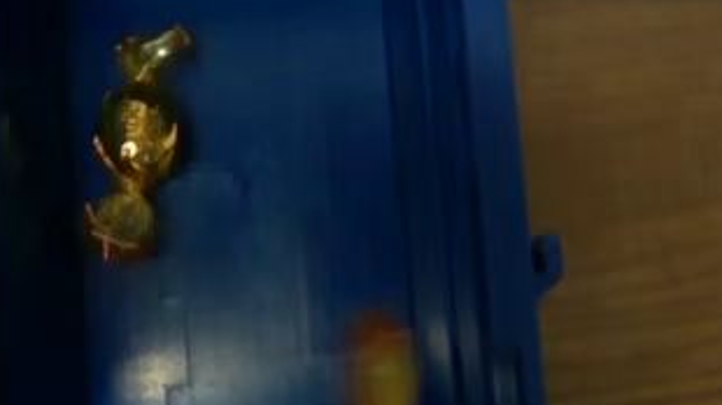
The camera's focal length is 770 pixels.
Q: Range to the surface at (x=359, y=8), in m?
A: 0.203 m
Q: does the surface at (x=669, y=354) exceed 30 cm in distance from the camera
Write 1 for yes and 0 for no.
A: 0
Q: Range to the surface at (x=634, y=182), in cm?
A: 20.9 cm
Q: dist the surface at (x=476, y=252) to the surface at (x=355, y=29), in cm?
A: 9.8 cm
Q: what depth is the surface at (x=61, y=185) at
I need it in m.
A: 0.182 m
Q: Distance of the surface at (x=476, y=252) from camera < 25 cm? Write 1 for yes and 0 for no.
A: 1
